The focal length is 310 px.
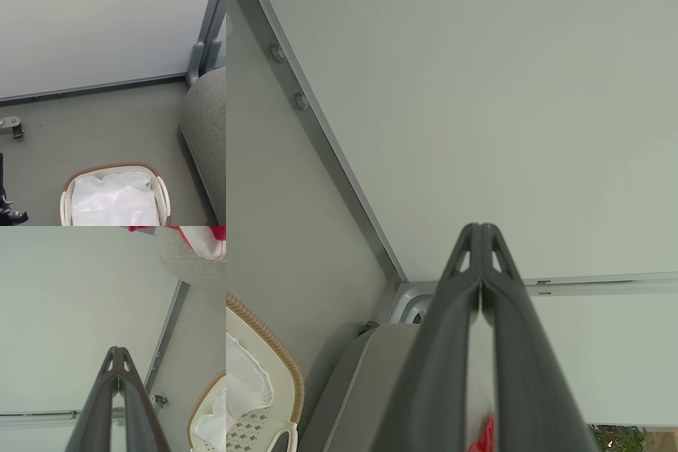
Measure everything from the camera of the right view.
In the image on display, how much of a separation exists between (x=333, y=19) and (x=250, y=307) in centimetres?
51.5

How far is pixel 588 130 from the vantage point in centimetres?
54.6

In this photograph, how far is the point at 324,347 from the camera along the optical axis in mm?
704

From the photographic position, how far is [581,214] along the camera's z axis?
674mm

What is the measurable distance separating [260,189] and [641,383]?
1.33m

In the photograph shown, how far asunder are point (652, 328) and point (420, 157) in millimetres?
826

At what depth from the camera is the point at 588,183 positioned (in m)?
0.62

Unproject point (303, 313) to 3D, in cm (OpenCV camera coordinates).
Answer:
(-30.6, 18.0, 65.6)

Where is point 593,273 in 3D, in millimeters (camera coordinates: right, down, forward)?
(374, 125, 789)

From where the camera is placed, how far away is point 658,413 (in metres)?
1.22

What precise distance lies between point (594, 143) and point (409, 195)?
1.360 feet

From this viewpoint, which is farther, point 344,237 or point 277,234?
point 344,237

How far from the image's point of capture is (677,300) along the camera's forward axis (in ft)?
2.57

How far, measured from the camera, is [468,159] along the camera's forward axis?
2.090 feet

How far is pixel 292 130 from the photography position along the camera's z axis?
658 millimetres

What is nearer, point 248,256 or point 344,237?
point 248,256

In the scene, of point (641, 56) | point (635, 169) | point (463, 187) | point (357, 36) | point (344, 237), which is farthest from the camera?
point (344, 237)

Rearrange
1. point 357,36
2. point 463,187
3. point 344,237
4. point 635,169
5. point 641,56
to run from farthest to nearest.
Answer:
1. point 344,237
2. point 463,187
3. point 635,169
4. point 357,36
5. point 641,56

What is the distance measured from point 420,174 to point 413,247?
23.7 cm

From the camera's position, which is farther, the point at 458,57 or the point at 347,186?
the point at 347,186

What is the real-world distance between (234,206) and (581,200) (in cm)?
65.9

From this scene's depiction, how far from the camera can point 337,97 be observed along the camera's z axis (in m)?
0.60

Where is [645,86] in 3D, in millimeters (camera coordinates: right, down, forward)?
(322, -232, 476)
